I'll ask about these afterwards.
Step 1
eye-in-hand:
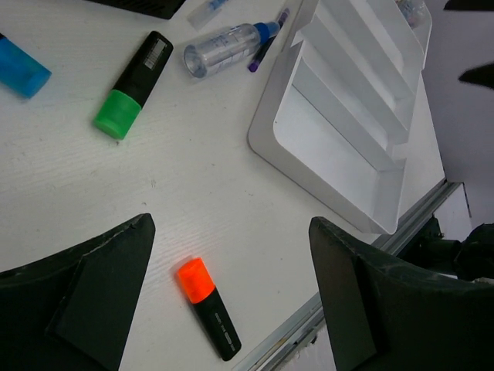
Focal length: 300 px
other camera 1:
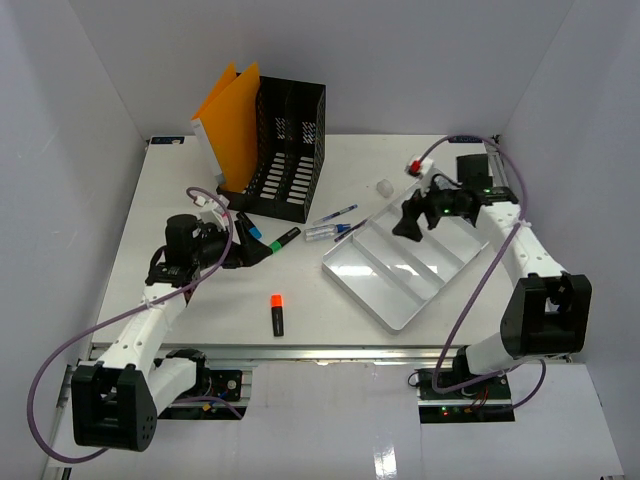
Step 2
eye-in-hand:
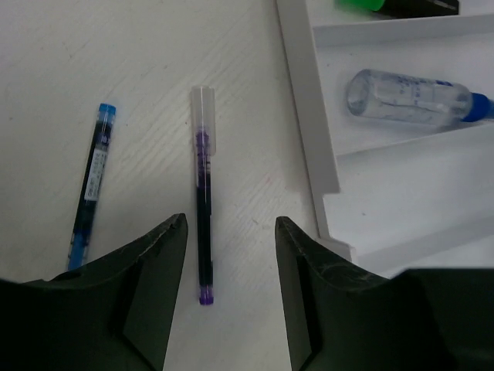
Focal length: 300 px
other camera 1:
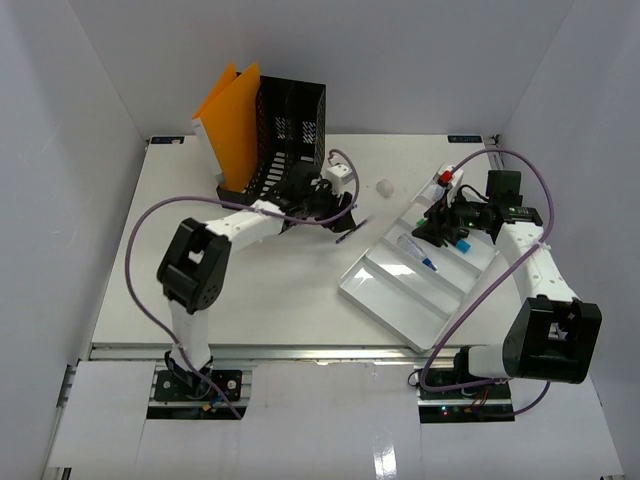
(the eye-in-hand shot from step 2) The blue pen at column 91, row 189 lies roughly 0.088 m from the fingertips.
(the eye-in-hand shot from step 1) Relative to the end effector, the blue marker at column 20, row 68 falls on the left.
